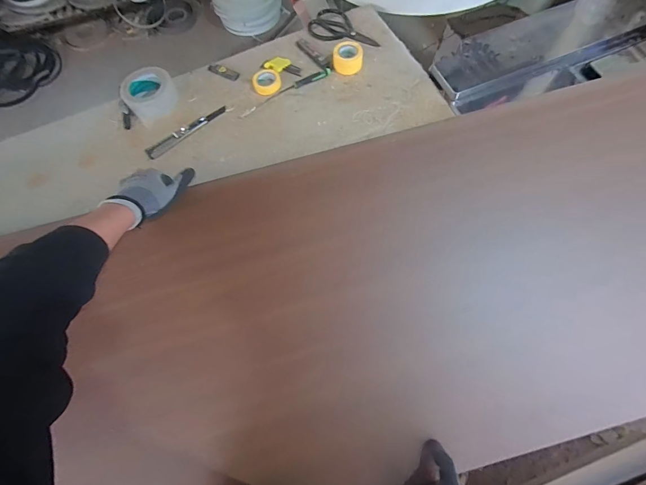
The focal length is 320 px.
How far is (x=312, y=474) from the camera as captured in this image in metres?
0.535

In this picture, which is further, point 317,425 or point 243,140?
point 243,140

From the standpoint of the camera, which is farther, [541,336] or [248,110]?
[248,110]

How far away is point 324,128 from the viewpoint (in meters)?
0.685

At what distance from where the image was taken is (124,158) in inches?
29.10

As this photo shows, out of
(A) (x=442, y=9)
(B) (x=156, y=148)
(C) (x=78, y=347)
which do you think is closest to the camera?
(C) (x=78, y=347)

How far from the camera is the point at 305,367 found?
57.1 centimetres

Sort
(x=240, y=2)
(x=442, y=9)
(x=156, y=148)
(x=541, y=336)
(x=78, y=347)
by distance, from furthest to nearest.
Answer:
(x=240, y=2)
(x=442, y=9)
(x=156, y=148)
(x=541, y=336)
(x=78, y=347)

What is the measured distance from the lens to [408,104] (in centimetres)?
69.3

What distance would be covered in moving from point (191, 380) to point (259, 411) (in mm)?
125

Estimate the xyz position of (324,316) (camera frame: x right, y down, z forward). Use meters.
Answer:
(0.003, 0.138, 0.594)

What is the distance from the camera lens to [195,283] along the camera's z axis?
549 millimetres

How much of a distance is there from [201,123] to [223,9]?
1.774m

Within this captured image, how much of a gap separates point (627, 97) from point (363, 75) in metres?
0.517

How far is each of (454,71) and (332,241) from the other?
0.471 metres

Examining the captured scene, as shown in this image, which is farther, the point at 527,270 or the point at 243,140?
the point at 243,140

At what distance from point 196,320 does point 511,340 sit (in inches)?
22.45

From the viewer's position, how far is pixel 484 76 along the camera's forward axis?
0.689 metres

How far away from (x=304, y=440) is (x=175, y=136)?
66.5 cm

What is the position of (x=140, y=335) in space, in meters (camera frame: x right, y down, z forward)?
(-0.302, 0.154, 0.524)

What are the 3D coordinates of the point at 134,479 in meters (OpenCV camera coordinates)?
(-0.279, 0.350, 0.468)

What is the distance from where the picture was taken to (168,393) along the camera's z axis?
501 millimetres

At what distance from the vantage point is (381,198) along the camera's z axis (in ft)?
2.037
